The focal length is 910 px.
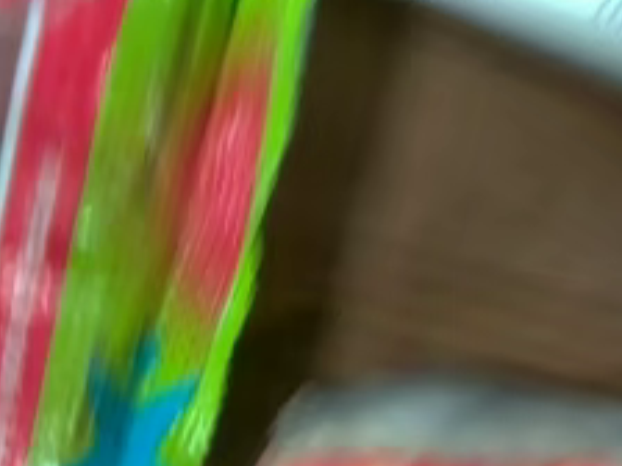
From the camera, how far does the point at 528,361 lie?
145 mm

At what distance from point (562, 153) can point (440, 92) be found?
0.021 m

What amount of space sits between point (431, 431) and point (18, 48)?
7.1cm

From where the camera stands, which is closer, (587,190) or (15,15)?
(15,15)

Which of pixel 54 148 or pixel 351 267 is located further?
pixel 351 267

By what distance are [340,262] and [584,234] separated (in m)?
0.039

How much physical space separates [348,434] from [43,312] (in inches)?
1.65

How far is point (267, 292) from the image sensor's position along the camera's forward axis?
0.146 metres

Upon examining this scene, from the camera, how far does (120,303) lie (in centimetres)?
12.6

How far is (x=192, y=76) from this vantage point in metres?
0.119

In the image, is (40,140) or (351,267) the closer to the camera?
(40,140)

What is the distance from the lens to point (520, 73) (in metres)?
0.134

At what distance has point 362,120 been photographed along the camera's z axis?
0.139 metres

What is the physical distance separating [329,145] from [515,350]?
4.5 centimetres

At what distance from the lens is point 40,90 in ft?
0.382

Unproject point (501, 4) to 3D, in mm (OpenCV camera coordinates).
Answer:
(24, -29, 113)

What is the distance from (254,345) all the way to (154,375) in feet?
0.074

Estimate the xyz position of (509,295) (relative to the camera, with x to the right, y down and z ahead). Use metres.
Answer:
(0.032, 0.010, 0.142)

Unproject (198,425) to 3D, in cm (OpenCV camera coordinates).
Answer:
(-1.5, 2.7, 13.0)

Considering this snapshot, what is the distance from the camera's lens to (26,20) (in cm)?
11.3

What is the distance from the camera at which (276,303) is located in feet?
0.480
